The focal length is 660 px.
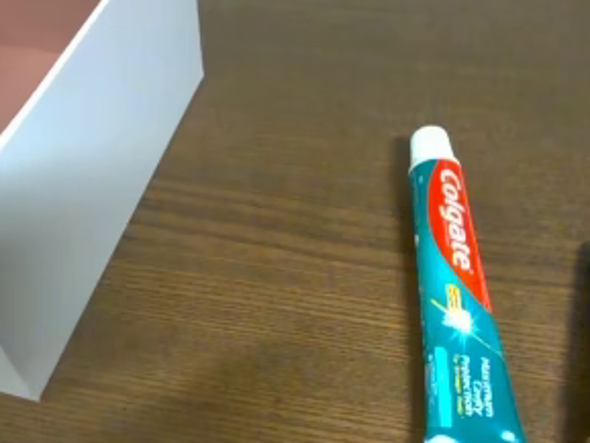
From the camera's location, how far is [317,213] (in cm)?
28.2

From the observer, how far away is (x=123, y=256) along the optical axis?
0.863 ft

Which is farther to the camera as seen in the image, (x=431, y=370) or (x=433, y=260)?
(x=433, y=260)

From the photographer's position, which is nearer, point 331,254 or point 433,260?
point 433,260

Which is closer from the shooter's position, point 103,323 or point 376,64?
point 103,323

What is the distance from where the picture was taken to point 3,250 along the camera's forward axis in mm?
183

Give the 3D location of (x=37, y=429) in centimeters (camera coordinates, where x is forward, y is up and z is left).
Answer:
(21.3, -7.0, 8.7)

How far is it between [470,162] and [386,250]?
67 millimetres

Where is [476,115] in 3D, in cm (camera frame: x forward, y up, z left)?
(32.8, 5.1, -8.7)

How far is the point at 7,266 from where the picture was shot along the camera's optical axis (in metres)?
0.186

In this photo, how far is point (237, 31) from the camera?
1.217 ft

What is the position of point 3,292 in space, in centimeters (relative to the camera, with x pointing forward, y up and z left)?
(18.8, -2.1, 8.6)

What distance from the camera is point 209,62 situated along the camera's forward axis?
351 mm

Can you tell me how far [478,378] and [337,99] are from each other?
0.165 m

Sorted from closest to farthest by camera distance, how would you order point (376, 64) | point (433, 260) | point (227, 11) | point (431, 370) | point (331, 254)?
point (431, 370) → point (433, 260) → point (331, 254) → point (376, 64) → point (227, 11)

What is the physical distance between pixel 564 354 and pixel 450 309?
4.6 centimetres

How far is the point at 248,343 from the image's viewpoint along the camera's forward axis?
0.239 m

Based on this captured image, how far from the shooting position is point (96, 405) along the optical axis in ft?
0.723

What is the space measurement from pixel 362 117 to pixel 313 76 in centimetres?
3.9

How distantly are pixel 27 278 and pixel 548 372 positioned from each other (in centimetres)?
17.9

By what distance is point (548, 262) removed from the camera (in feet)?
0.883

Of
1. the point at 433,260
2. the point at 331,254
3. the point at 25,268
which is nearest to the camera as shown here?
the point at 25,268

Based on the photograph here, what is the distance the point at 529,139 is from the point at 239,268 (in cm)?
15.3
